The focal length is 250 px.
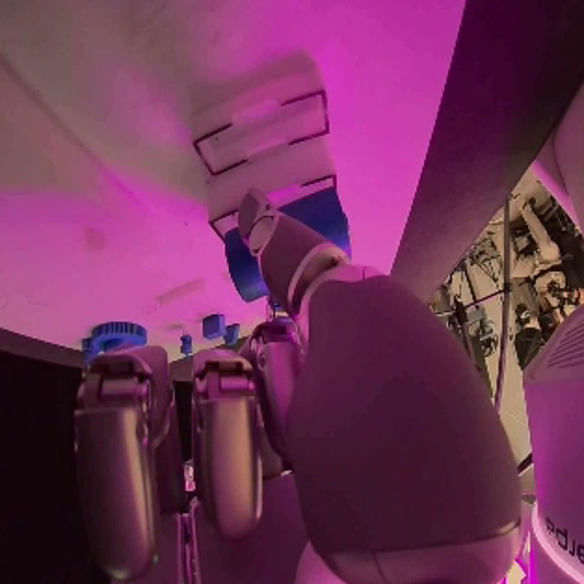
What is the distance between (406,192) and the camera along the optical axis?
0.17 m

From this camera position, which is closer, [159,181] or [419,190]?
[159,181]

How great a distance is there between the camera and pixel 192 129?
9.8 centimetres

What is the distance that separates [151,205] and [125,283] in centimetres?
7.8

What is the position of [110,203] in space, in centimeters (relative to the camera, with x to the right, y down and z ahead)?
(-9.7, -4.0, 11.4)

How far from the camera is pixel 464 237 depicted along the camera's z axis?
246 mm

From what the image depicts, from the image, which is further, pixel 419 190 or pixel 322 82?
pixel 419 190

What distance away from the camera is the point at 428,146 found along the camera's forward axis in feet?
0.43

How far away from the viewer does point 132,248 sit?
0.481 ft

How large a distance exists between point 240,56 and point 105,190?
8.5 cm

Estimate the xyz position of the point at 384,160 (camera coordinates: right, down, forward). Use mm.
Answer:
(54, -65, 138)

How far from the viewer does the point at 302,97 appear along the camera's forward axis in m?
0.09

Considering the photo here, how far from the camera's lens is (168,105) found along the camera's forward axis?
8.6cm

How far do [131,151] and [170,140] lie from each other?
0.062ft

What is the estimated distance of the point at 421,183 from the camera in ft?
0.53

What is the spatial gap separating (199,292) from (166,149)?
127 mm

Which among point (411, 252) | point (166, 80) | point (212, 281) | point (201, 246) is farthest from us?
point (411, 252)

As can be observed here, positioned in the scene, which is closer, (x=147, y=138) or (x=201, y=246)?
(x=147, y=138)

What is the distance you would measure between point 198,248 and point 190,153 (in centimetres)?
6.7

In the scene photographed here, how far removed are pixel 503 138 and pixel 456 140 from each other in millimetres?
45

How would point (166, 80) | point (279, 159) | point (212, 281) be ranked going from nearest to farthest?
point (166, 80) → point (279, 159) → point (212, 281)

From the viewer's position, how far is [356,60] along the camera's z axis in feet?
0.29

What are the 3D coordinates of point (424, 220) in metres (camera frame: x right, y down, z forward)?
(0.120, -0.055, 0.205)
